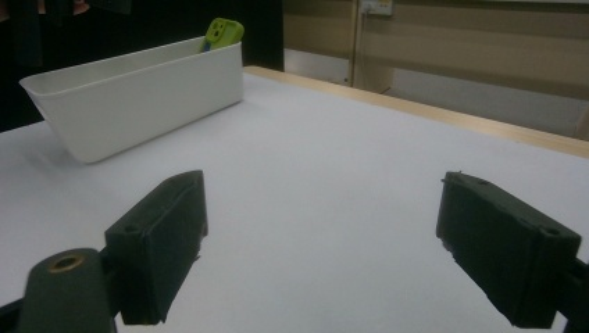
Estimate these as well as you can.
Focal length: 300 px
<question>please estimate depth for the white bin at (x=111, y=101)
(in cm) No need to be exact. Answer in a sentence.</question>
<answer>From where the picture was taken, the white bin at (x=111, y=101) is about 35 cm away.</answer>
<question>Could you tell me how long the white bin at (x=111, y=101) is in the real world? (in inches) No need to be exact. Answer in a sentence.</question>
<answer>Lengthwise, the white bin at (x=111, y=101) comes in at around 10 in.</answer>
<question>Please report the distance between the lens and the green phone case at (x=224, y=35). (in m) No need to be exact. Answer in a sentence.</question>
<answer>From the viewpoint of this photo, the green phone case at (x=224, y=35) is 0.48 m away.</answer>
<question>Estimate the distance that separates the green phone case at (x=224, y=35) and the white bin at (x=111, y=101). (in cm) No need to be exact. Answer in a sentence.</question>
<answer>The real-world distance between the green phone case at (x=224, y=35) and the white bin at (x=111, y=101) is approximately 21 cm.</answer>
